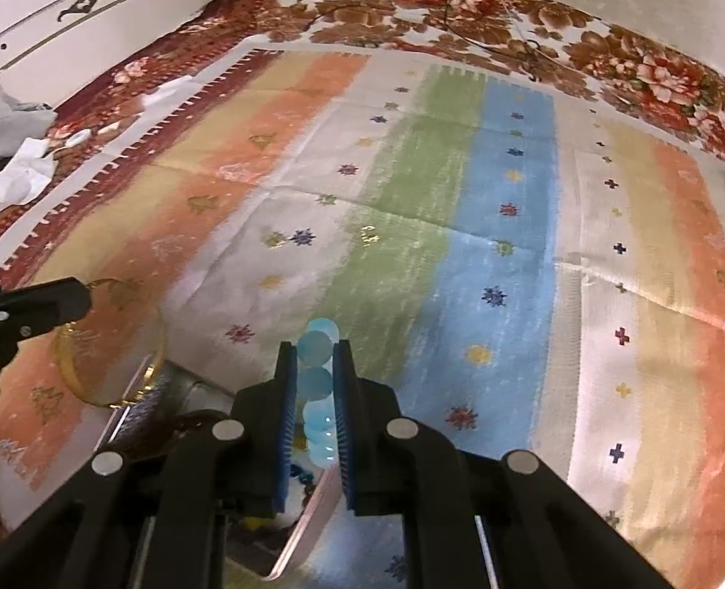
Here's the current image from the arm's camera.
From the camera's point of view, which is nearer: pixel [153, 239] or pixel [594, 132]?
pixel [153, 239]
Of pixel [355, 60] and pixel [63, 296], which one is farther from the camera?
pixel [355, 60]
Please compute the straight-line distance between pixel [137, 100] and pixel [153, 239].
41.4 cm
Checking: how far is pixel [594, 132] from pixel [355, 60]?
44.8 cm
Range to pixel [137, 100]?
58.1 cm
Is pixel [613, 481] or pixel [591, 243] the nearer one?
pixel [613, 481]
